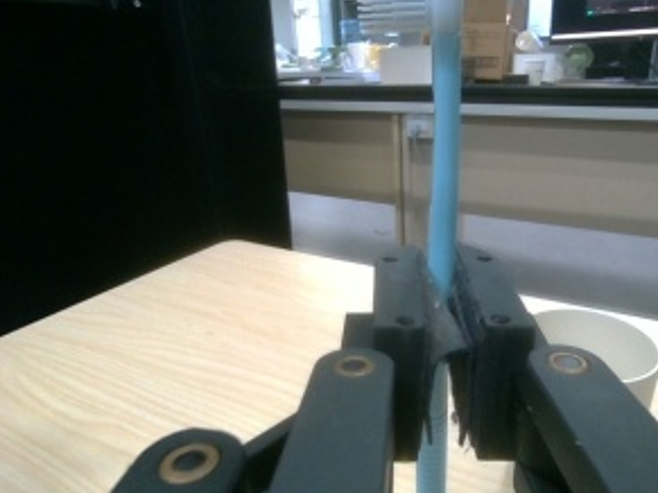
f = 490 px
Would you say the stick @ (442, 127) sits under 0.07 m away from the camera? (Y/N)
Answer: N
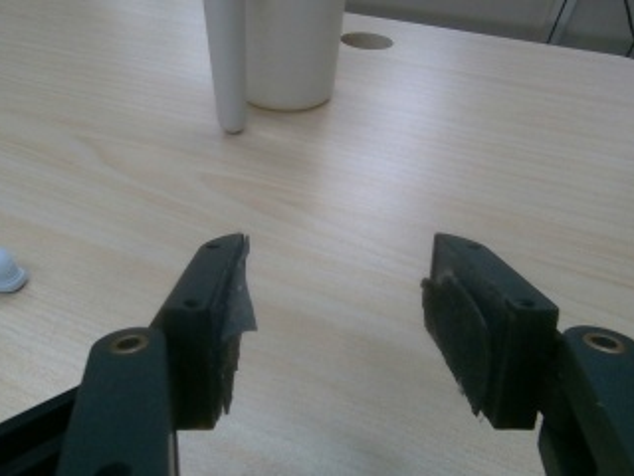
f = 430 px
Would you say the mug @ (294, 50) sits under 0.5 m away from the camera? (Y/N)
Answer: Y
